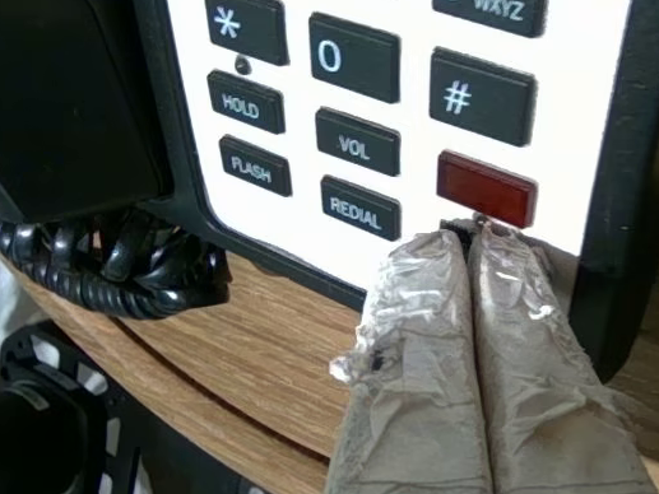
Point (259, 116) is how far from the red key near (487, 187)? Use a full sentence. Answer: The red key near (487, 187) and point (259, 116) are 1.6 inches apart.
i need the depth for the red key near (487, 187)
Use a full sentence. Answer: The red key near (487, 187) sits 4.4 inches from the camera.
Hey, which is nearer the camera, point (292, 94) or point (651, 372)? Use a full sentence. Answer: Of point (292, 94) and point (651, 372), the camera is closer to point (292, 94).
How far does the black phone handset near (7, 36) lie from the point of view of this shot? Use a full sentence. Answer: The camera sees the black phone handset near (7, 36) at a depth of 5.1 inches.
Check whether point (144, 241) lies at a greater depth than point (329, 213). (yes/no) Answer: yes
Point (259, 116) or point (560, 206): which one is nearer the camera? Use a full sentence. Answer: Point (259, 116) and point (560, 206) differ in depth, and the closer of them is point (560, 206).
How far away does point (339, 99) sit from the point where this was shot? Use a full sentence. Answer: Point (339, 99) appears at a camera distance of 4.7 inches.
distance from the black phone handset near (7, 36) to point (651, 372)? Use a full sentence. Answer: The distance of the black phone handset near (7, 36) from point (651, 372) is about 4.9 inches.
